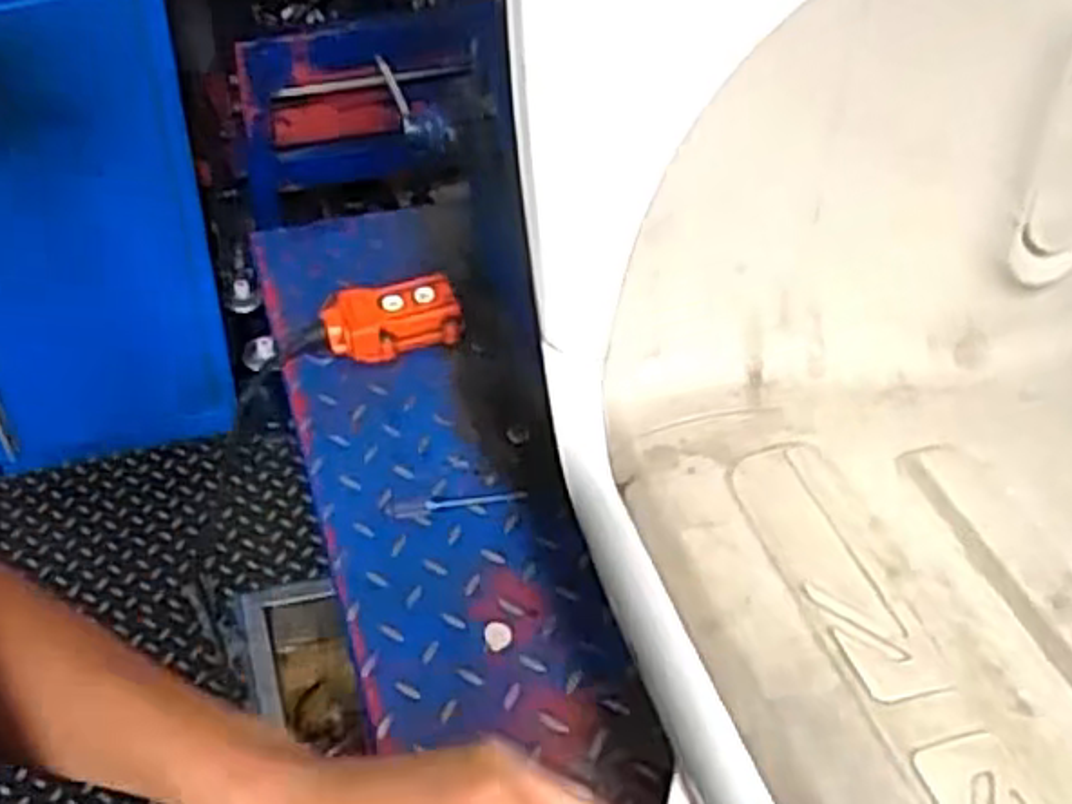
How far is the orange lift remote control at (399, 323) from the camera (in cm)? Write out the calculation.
Edge pixels: (323, 334), (461, 311)
True size parallel to the image plane ≈ 12.7 cm
Size in the image = √((461 - 323)² + (334 - 311)²) = 140 px
Focal length ≈ 1110 px
Distance from the camera = focal length × true size / size in the image = 1110 × 12.7 / 140 = 100.7 cm
